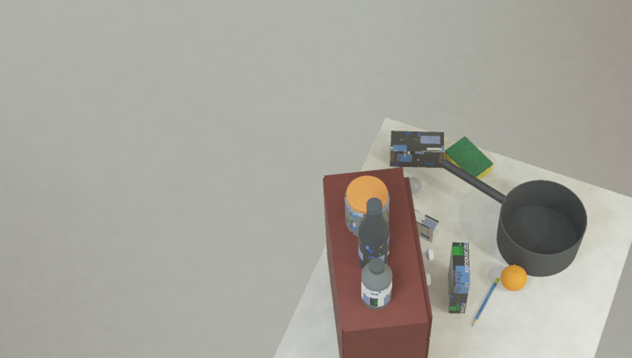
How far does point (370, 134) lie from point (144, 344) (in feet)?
3.250

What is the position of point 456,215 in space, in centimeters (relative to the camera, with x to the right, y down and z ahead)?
(34.0, 8.9, 290.5)

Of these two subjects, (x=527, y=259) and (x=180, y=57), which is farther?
(x=180, y=57)

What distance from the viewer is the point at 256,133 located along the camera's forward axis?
3.901m

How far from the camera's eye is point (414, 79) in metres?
3.990

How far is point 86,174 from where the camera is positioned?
12.603ft

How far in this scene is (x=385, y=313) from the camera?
7.814 feet

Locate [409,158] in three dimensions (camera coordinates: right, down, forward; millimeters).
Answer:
(229, -50, 2944)

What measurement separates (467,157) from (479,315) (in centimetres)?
40.9

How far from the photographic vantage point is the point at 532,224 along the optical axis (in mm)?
2880

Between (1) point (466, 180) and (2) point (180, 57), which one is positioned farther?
(2) point (180, 57)

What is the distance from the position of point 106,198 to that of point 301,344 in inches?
49.62

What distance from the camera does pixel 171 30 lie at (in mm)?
4129

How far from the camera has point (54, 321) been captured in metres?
3.581

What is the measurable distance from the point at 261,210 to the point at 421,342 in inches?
54.15

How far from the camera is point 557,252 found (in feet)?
9.318

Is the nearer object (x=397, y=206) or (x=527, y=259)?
(x=397, y=206)
